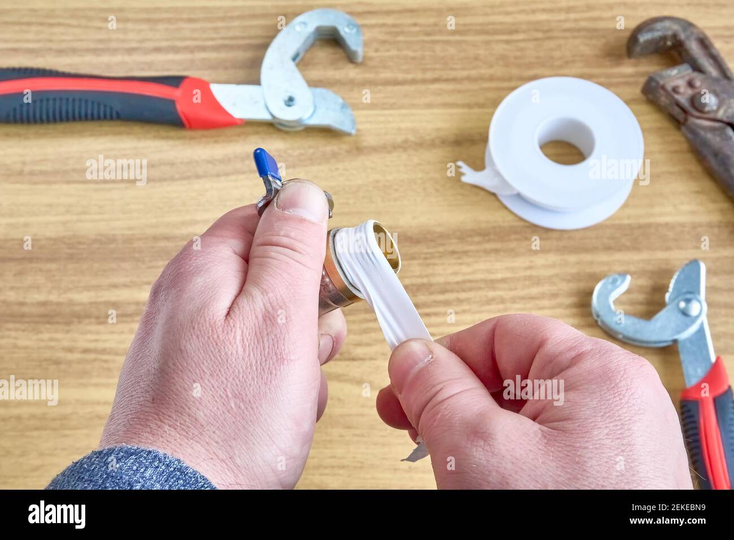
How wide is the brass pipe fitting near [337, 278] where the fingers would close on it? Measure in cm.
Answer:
2.4 centimetres.
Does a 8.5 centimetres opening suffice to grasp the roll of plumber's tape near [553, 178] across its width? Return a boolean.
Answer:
True
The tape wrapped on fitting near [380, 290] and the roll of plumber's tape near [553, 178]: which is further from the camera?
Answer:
The roll of plumber's tape.
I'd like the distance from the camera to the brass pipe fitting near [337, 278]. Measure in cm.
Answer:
28.7 centimetres.
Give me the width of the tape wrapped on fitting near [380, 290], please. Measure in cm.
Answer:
1.3 centimetres.
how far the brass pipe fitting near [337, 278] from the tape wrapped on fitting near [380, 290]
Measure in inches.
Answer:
0.6 inches.
